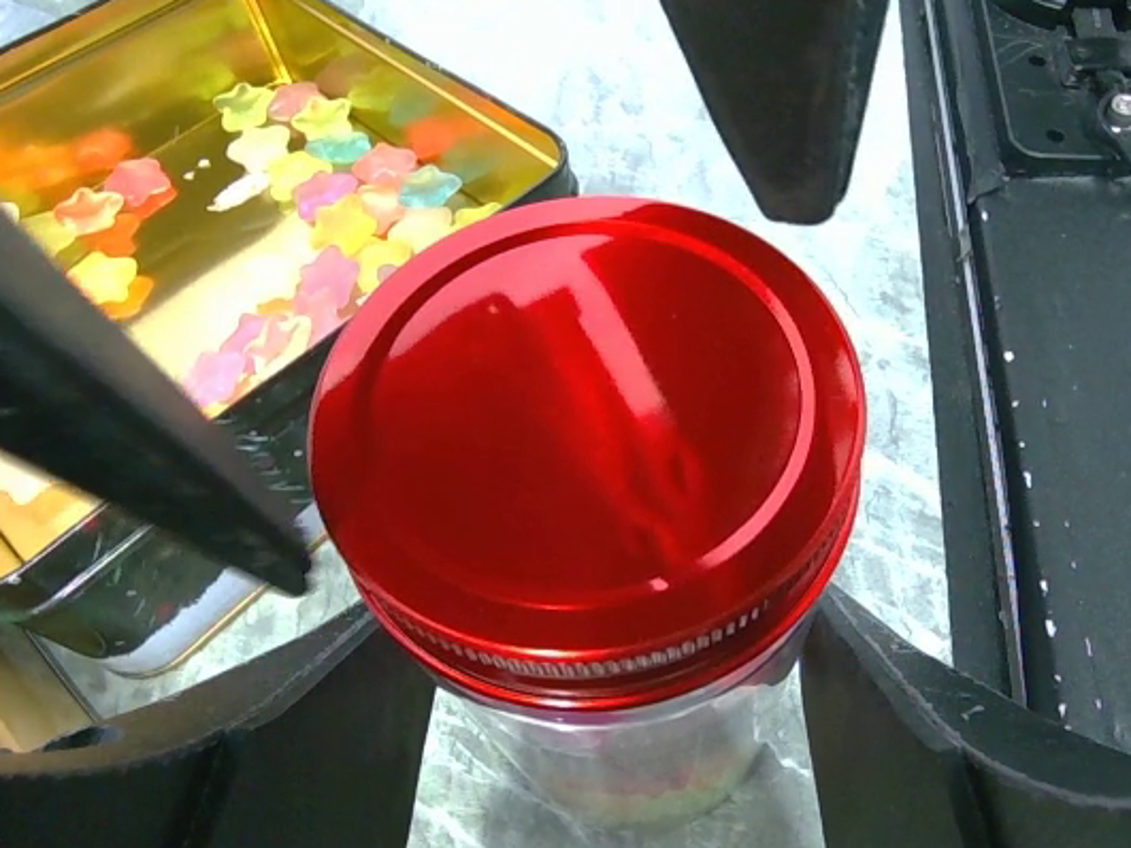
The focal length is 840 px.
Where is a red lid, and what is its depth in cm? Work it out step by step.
Location: (586, 418)
Edges: (424, 663), (818, 290)
Span in the image = sqrt((818 - 424)^2 + (663 - 290)^2) = 543 px
True span: about 6.1 cm
Depth = focal length * true span / span in the image = 840 * 6.1 / 543 = 9.4 cm
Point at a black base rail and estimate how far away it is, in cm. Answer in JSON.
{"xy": [1129, 408], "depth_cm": 23.1}
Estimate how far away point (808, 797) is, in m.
0.187
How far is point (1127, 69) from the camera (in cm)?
28.0
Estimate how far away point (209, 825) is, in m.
0.072
